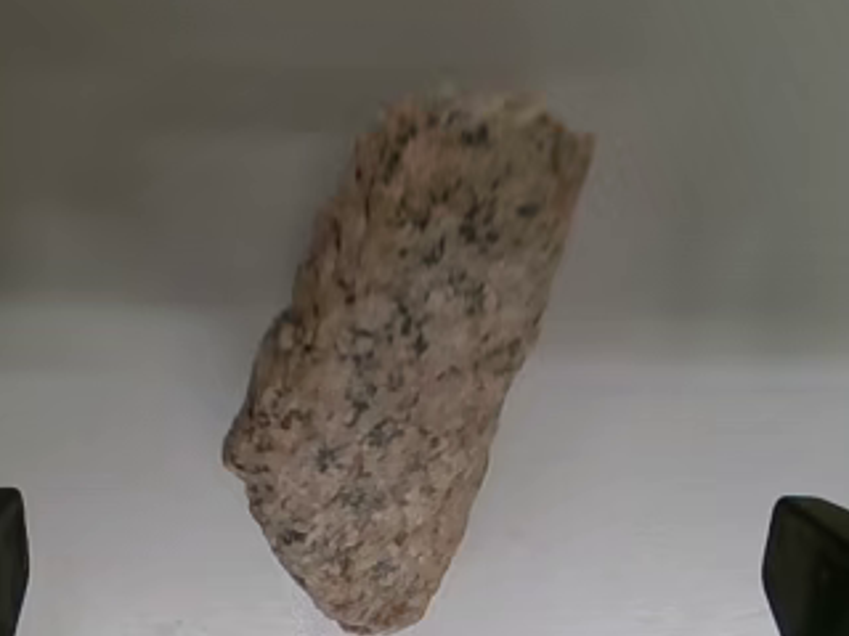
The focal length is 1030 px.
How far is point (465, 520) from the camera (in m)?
0.130
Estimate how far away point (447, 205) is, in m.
0.101
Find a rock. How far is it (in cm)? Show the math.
Pixel: (359, 438)
Edges: (306, 589), (488, 99)
Size in the image = √((488 - 306)² + (589 - 99)²) = 523 px
True size ≈ 5.7 cm
Distance from the camera = focal length × true size / size in the image = 1030 × 5.7 / 523 = 11.2 cm
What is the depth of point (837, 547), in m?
0.093
